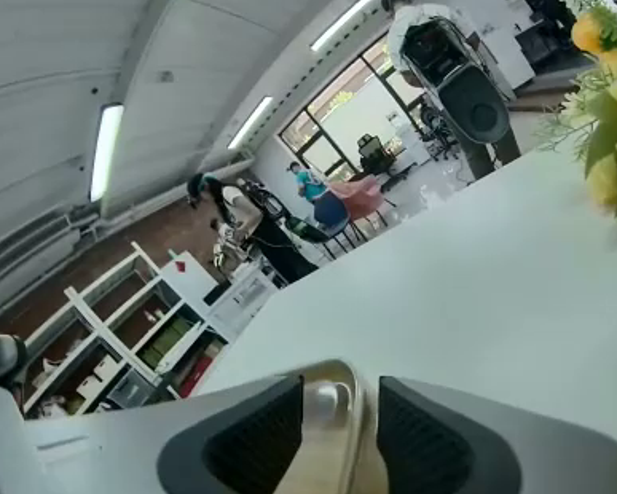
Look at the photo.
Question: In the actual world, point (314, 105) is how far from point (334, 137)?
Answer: Approx. 76.6 cm.

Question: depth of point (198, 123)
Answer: Approx. 353.4 cm.

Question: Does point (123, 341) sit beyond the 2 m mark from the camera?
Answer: Yes.

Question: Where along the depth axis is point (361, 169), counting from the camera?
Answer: Approx. 481.2 cm.

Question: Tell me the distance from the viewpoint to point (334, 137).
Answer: Approx. 473.1 cm.

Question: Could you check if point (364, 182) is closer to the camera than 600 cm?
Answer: Yes.

